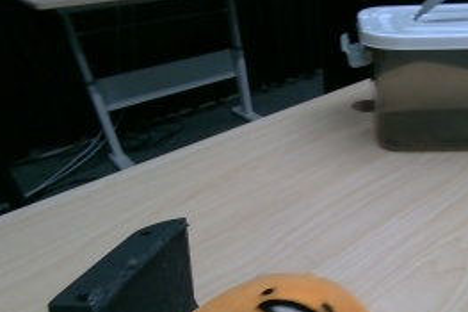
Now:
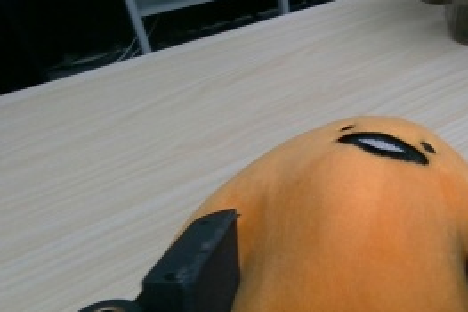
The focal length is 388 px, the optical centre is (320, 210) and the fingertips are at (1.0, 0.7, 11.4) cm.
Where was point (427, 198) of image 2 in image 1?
out of view
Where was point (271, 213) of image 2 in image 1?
out of view
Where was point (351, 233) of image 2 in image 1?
out of view
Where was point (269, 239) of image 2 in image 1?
out of view
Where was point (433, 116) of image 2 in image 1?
[361, 224]
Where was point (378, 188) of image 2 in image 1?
out of view
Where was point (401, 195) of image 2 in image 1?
out of view
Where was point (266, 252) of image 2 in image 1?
out of view
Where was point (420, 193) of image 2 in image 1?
out of view
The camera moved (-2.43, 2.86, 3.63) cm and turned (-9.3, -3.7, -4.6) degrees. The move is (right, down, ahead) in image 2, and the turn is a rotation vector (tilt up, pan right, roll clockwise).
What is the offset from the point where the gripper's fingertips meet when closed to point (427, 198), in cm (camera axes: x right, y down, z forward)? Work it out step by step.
In image 1: out of view, so can't triangulate
Estimated depth ≈ 10.5 cm
Right of the camera = (x − centre x) × depth ÷ focal length = (427 − 320) × 10.5 ÷ 388 = 2.9 cm
Down from the camera = (y − centre y) × depth ÷ focal length = (198 − 210) × 10.5 ÷ 388 = -0.3 cm
Offset = (right, down, depth) − fingertips = (2.9, -0.3, 10.5) − (1.0, 0.7, 11.4) = (1.9, -1.0, -0.9) cm
Between the fingers? maybe
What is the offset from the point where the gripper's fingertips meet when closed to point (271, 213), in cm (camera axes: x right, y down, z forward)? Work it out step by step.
In image 1: out of view, so can't triangulate
Estimated depth ≈ 10.9 cm
Right of the camera = (x − centre x) × depth ÷ focal length = (271 − 320) × 10.9 ÷ 388 = -1.4 cm
Down from the camera = (y − centre y) × depth ÷ focal length = (213 − 210) × 10.9 ÷ 388 = 0.1 cm
Offset = (right, down, depth) − fingertips = (-1.4, 0.1, 10.9) − (1.0, 0.7, 11.4) = (-2.4, -0.6, -0.5) cm
Between the fingers? maybe
